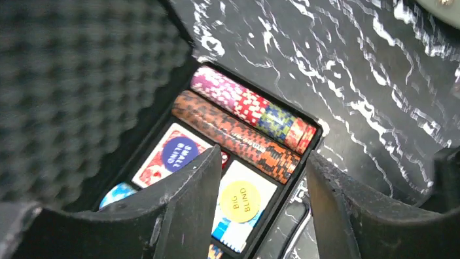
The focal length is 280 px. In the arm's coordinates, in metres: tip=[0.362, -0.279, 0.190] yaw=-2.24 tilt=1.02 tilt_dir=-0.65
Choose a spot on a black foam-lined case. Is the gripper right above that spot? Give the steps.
Black foam-lined case: pixel (76, 62)
Where the gripper would land: (267, 157)
Error right in the picture ≈ -0.171 m
Error up in the picture ≈ 0.083 m
Picture right, in the arm's axes = (cos(yaw), sin(yaw)) = (cos(-2.24), sin(-2.24)) = (-0.620, -0.784)
Picture up, in the arm's axes = (-sin(yaw), cos(yaw)) = (0.784, -0.620)
Move = error right × picture right + error up × picture up = -0.171 × (-0.620, -0.784) + 0.083 × (0.784, -0.620) = (0.171, 0.083) m
Goal = tip + move = (0.362, -0.279) + (0.171, 0.083) = (0.533, -0.196) m
Length of the move = √(0.171² + 0.083²) = 0.190 m
Lined up (within 0.02 m)? 0.190 ≥ 0.02, so no
